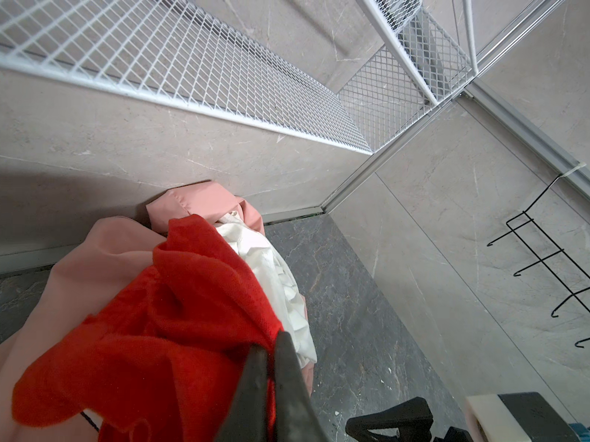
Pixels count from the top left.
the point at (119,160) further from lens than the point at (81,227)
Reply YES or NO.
NO
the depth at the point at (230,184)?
The point at (230,184) sits about 41.6 cm away.
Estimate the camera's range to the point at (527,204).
Depth: 60.4 cm.
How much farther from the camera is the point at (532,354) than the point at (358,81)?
30.1 cm, approximately.
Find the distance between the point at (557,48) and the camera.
About 55.2 cm.
